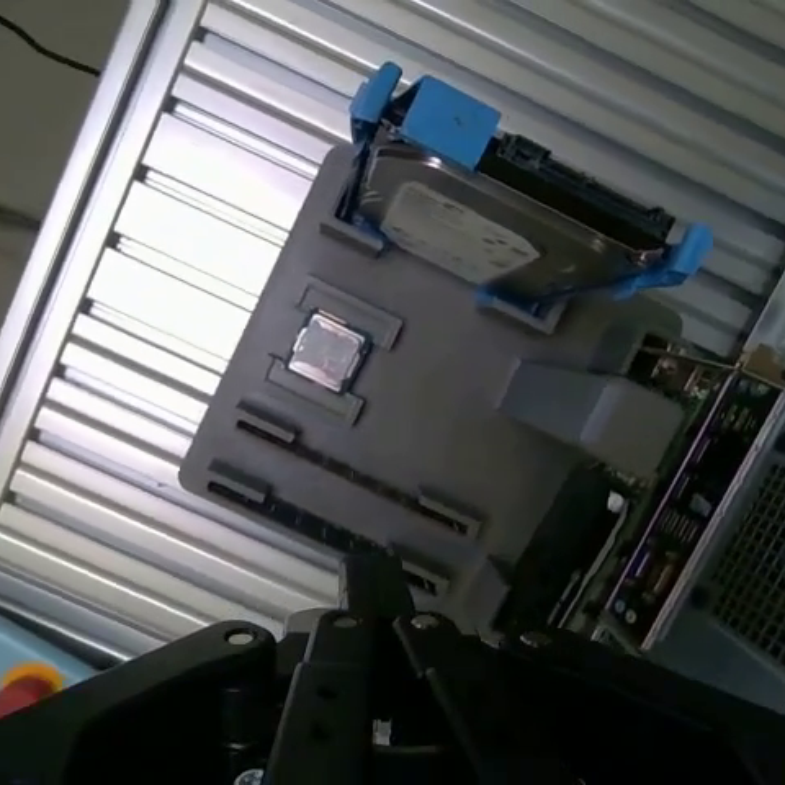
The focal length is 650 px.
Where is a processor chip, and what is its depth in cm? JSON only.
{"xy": [329, 350], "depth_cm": 34.1}
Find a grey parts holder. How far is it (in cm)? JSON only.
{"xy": [354, 432], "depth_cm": 35.6}
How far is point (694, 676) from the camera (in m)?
0.283
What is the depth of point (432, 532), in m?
0.362
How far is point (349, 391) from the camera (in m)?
0.351
